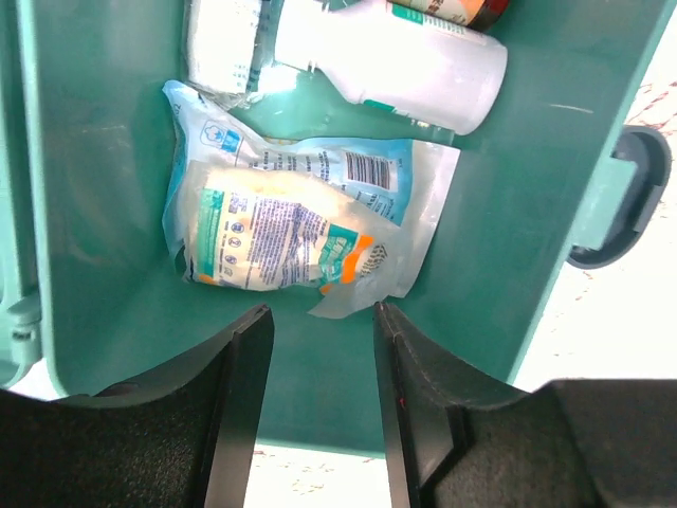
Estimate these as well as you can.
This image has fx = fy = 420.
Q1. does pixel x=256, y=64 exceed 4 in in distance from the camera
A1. Yes

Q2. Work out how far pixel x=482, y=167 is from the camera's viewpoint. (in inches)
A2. 7.5 in

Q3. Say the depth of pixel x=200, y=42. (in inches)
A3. 7.1 in

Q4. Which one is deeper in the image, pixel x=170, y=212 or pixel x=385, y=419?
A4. Pixel x=170, y=212

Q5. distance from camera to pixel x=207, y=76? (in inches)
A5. 7.3 in

